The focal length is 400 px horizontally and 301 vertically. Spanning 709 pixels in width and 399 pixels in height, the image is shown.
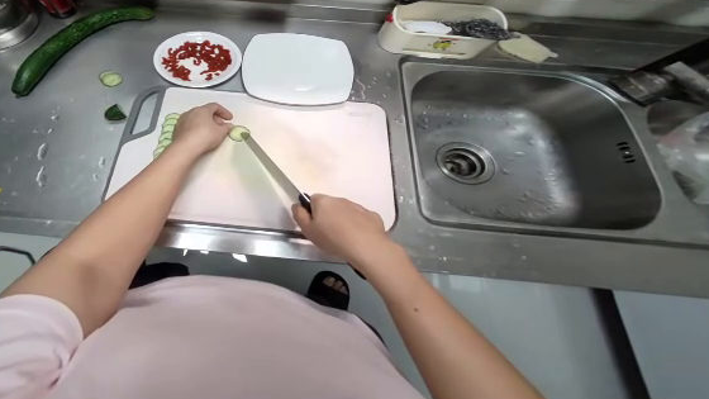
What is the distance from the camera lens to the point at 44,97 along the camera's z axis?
0.505 m

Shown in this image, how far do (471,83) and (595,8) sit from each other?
26.5 cm

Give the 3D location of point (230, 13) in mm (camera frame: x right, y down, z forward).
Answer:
(-203, -431, 623)

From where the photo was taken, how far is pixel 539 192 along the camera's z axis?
95.2cm

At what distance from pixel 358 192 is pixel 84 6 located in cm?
66.2

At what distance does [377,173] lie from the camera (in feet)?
2.060

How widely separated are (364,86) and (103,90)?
43.2 centimetres

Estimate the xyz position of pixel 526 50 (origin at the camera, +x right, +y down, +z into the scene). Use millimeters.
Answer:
(303, -346, 762)

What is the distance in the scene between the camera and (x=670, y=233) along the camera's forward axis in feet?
2.619

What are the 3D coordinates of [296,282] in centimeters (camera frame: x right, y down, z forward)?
(-19.0, 32.9, 142.0)

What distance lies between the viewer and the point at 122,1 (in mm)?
595

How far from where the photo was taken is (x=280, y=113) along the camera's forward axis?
0.600 metres

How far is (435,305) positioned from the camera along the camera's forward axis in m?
0.434

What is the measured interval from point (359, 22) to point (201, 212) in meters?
0.509

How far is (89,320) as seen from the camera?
0.296m

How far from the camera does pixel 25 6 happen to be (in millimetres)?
463

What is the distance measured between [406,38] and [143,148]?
482mm

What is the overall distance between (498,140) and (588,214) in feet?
0.680
